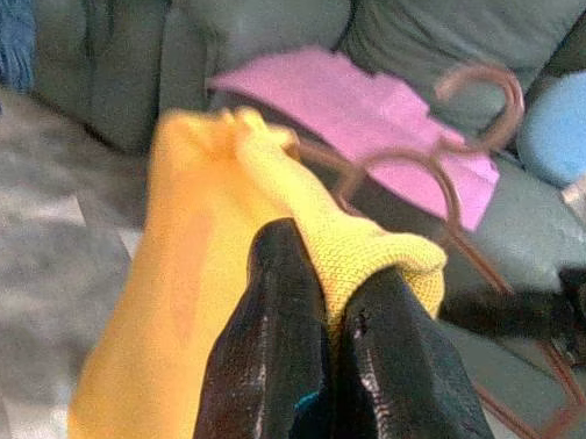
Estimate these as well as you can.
Q1. Which is nearer to us in this shot, the surface at (416,116) or the surface at (297,336)?
A1. surface at (297,336)

Q2. Would you say the surface at (486,181) sits under 50cm away from the camera? Write 1 for yes and 0 for no.
A2. 0

Q3. Quick one: depth of the surface at (374,351) in cm?
A3. 6.1

Q4. Answer this for the image: the surface at (423,194) closer to the camera than the surface at (171,6)? Write 1 for yes and 0 for no.
A4. 1

Q5. Compute the depth of the surface at (5,315) in camera coordinates. (in cm)
A5. 88.5

Q6. Judging from the image, how far is the surface at (374,351) from the surface at (5,315) in cm?
A6. 101.3

